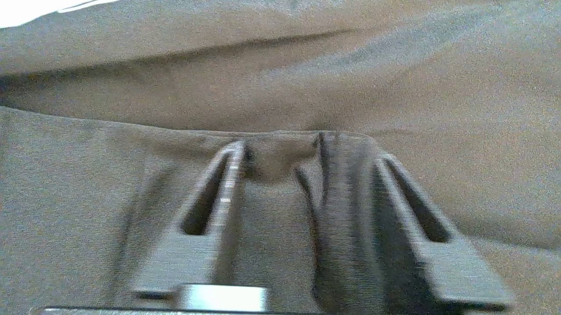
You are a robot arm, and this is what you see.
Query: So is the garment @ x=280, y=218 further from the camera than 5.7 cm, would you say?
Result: yes
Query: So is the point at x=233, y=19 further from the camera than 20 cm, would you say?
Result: no
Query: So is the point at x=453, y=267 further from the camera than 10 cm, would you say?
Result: no
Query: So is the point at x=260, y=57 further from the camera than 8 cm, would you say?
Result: yes
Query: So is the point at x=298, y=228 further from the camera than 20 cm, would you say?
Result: no
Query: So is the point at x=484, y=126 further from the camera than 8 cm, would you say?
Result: yes
